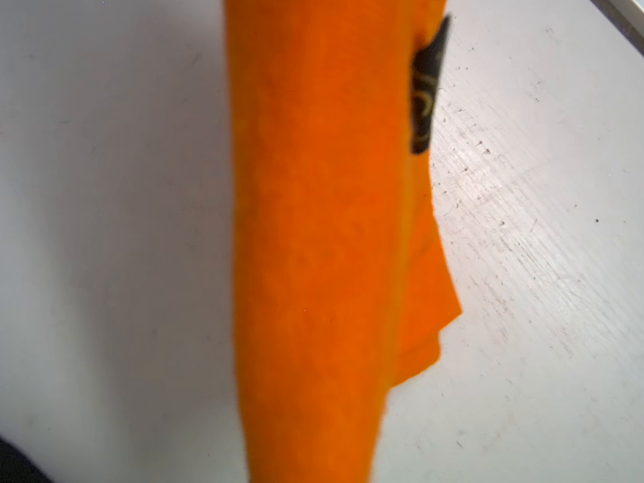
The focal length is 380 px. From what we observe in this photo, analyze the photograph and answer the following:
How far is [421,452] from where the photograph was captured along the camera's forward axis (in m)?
0.219

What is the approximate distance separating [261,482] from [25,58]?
1.062 feet

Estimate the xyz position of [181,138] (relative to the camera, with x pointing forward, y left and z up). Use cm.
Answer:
(24.6, 9.4, 6.4)

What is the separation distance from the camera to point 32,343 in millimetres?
235

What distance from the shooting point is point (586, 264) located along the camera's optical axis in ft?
0.747

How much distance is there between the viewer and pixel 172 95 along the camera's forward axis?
25.0 cm

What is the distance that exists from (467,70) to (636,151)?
0.358 ft

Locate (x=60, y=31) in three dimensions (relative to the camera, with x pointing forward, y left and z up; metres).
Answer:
(0.260, 0.188, 0.142)

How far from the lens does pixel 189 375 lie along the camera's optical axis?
0.749ft

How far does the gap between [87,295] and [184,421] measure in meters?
0.095

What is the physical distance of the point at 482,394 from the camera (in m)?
0.221

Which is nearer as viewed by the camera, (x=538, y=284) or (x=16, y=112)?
(x=538, y=284)

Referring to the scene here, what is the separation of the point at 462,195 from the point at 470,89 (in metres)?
0.065

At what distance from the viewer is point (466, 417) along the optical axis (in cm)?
22.0

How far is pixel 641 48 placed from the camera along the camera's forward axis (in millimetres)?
244

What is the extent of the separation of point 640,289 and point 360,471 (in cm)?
23.4

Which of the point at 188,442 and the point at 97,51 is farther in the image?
the point at 97,51

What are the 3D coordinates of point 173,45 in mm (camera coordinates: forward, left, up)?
(254, 103, 128)

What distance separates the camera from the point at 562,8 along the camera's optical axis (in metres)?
0.247

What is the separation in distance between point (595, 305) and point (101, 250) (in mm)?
298

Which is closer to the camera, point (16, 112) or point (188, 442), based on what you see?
point (188, 442)
